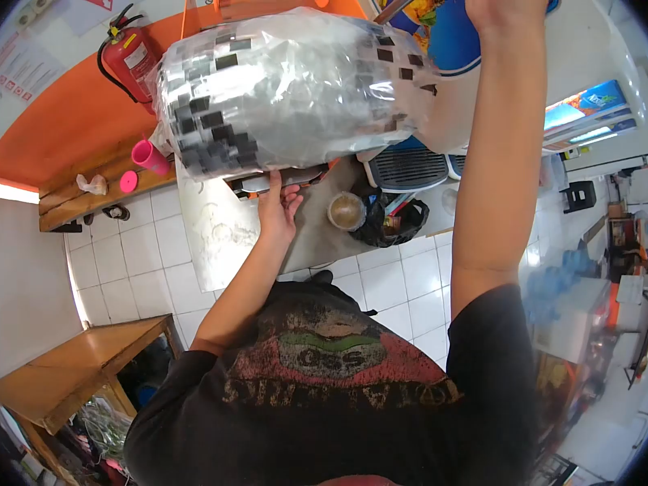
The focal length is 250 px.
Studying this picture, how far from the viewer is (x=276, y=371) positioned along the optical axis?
0.23 m

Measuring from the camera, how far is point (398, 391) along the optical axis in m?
0.20

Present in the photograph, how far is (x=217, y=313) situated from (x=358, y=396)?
11.46 inches

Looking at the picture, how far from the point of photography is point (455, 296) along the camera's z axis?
0.26 m

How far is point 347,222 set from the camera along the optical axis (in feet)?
1.95

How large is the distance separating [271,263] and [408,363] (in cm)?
28.1

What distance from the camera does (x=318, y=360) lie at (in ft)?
0.85

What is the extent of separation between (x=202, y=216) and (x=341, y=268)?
3.396 feet

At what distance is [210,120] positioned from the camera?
0.13 m

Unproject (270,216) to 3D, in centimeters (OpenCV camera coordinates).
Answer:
(-9.4, -4.7, 43.4)

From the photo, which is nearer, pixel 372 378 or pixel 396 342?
pixel 372 378

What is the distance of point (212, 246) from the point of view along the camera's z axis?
62.1 cm

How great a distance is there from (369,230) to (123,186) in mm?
1112

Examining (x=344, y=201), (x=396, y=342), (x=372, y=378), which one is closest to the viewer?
(x=372, y=378)

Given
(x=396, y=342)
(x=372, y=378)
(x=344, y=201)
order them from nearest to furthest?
(x=372, y=378) < (x=396, y=342) < (x=344, y=201)

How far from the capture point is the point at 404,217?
2.302 ft

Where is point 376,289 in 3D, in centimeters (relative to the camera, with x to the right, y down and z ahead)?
(34.2, 30.1, 159.0)

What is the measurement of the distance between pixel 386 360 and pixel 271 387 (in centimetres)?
12.8

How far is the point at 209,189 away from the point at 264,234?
300 mm

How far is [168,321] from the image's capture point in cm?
125.7

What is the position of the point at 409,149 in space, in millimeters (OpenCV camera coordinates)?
(236, -255, 623)
